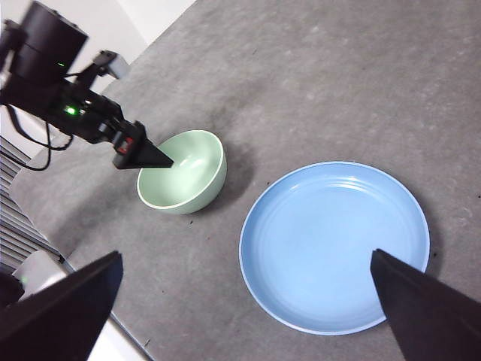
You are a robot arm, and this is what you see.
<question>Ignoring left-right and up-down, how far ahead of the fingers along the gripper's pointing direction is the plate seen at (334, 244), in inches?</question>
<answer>Roughly 8.7 in.</answer>
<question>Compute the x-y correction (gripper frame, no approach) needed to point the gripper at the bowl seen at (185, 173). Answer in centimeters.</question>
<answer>The alignment correction needed for the bowl seen at (185, 173) in gripper coordinates is 9.5 cm left and 11.0 cm down.</answer>
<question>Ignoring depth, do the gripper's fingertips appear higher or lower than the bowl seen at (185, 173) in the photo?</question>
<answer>The gripper's fingertips are lower in the photo.</answer>
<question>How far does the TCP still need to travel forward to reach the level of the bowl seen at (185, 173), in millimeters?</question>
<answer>About 391 mm along the axis.</answer>
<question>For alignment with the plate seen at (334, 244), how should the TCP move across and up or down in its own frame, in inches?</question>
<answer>The gripper should go 3.8 in right and 5.2 in down.</answer>
